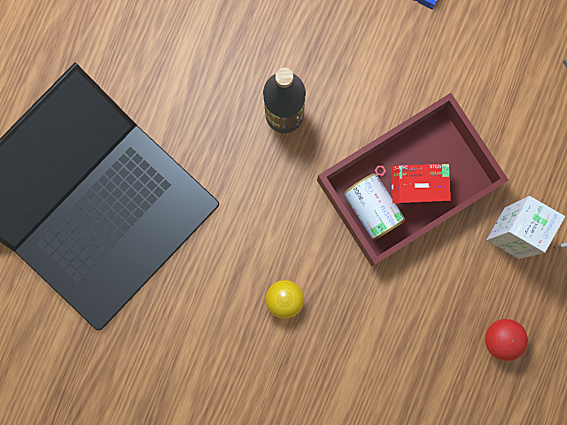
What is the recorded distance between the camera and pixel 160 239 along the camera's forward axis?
6.012 ft

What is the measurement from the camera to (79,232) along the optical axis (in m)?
1.83

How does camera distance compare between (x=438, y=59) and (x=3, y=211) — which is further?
(x=438, y=59)

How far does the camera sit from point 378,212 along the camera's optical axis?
1772 mm

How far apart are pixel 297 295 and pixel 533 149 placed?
21.81 inches

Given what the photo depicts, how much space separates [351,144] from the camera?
186.4 centimetres

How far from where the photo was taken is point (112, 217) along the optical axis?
6.024ft

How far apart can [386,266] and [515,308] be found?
0.26 metres

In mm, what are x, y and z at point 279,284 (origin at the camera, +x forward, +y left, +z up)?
(1779, 8, -136)

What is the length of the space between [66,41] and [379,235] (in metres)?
0.74

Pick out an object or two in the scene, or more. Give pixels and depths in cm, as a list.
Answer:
- laptop (93, 197): 184.1 cm
- bottle (284, 101): 165.0 cm

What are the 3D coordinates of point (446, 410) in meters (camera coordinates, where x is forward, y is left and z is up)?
(1.808, -0.314, -0.380)

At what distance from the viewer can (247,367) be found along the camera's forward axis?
181.8cm

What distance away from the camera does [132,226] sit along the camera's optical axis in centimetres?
183.5

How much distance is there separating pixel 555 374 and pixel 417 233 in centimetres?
38.8

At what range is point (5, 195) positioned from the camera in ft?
5.72
